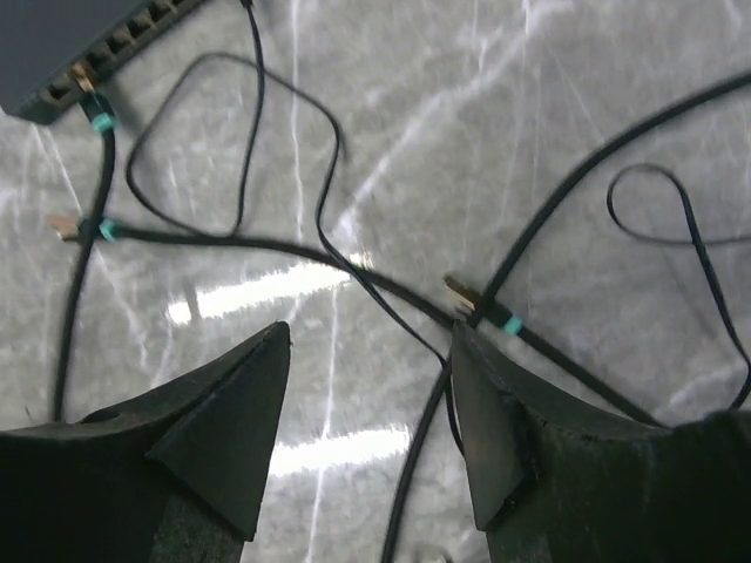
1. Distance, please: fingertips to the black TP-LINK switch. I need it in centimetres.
24.3
